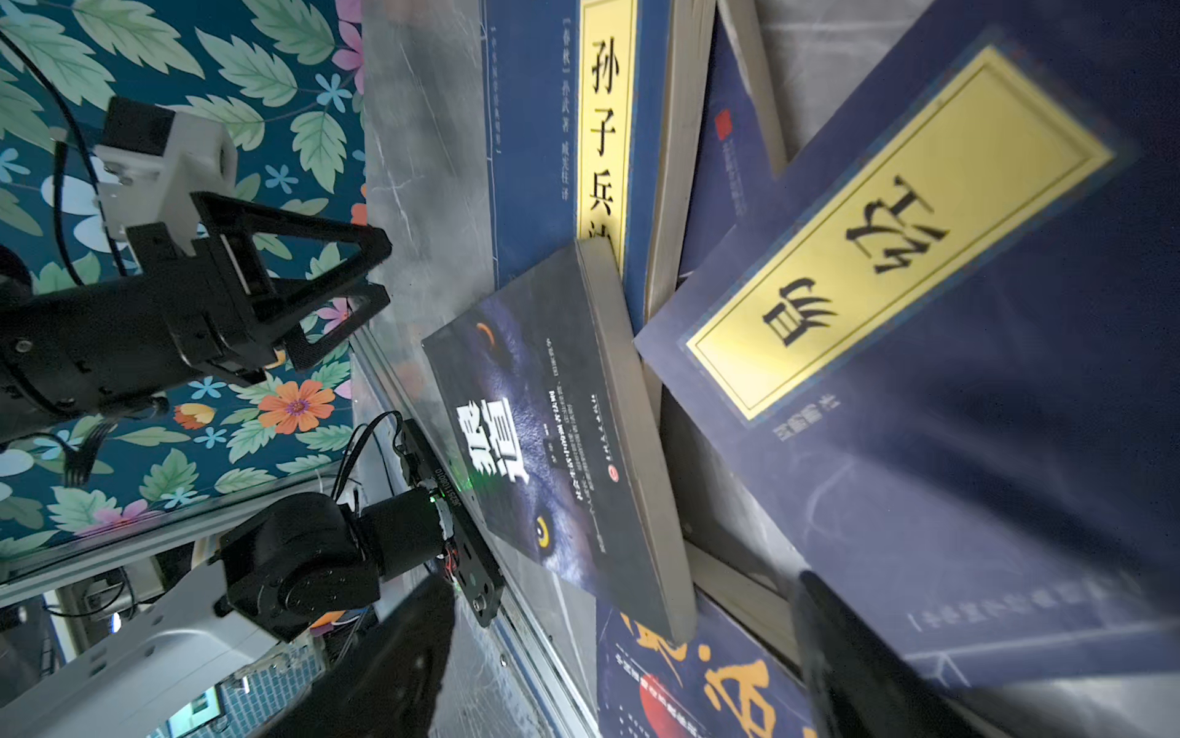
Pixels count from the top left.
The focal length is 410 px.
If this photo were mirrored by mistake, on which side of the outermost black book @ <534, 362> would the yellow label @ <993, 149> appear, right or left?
left
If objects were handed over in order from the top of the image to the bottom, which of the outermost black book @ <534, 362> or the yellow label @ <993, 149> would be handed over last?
the outermost black book
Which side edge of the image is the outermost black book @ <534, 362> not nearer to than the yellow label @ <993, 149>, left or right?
right
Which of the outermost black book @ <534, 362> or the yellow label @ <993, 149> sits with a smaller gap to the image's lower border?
the outermost black book
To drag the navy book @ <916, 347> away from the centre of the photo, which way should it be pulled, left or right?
right
